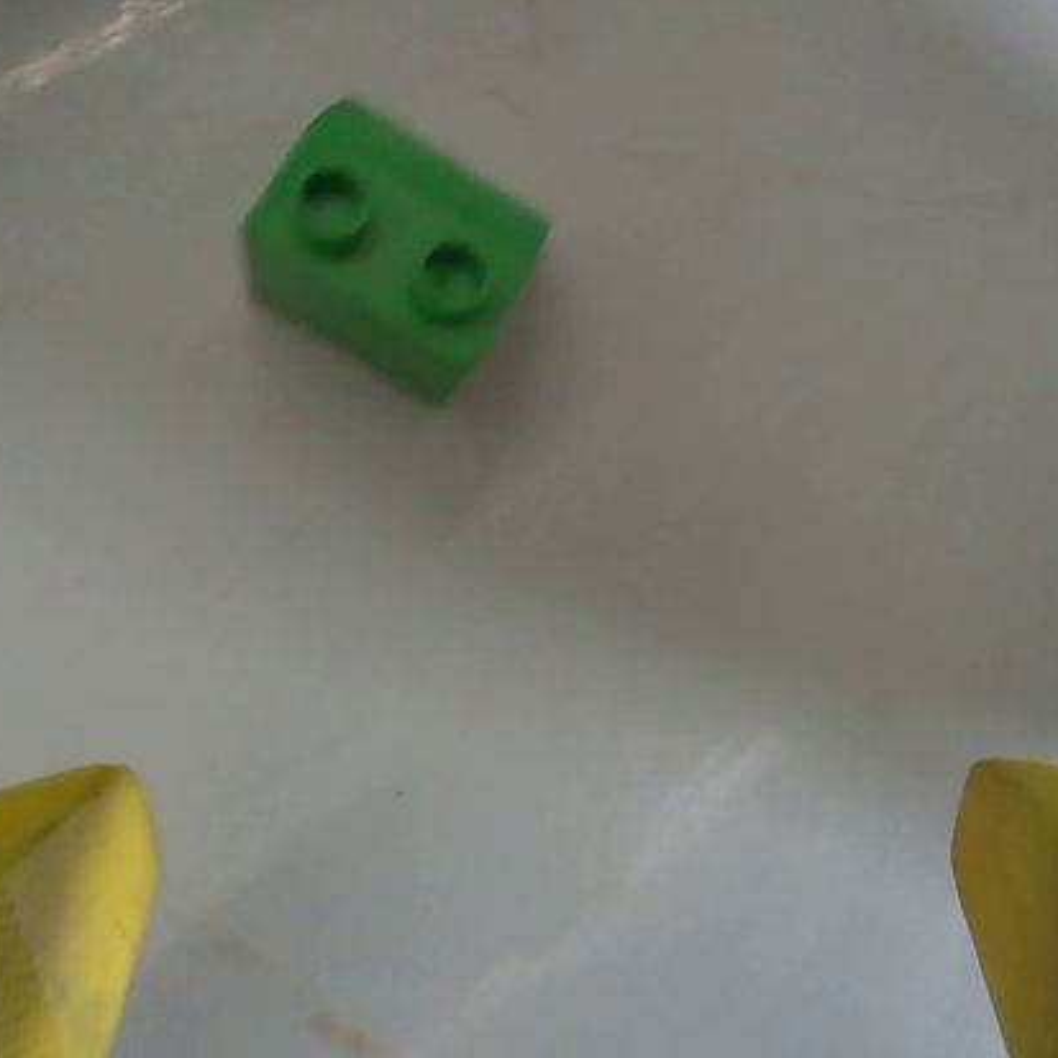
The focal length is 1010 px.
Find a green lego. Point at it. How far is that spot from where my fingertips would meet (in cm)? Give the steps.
Where the fingertips would meet: at (553, 816), depth ≈ 9.4 cm
Green lego: at (377, 239), depth ≈ 11.8 cm
Ahead = object depth − fingertip depth = 11.8 − 9.4 = 2.4 cm
Right of the fingertips ≈ -2.0 cm
Down from the fingertips ≈ -5.9 cm
Straight-line distance = √(ahead² + right² + down²) = √(2.4² + (-2.0)² + (-5.9)²) = 6.7 cm
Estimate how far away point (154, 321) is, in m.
0.139
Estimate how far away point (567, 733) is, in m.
0.146
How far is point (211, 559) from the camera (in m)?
0.137
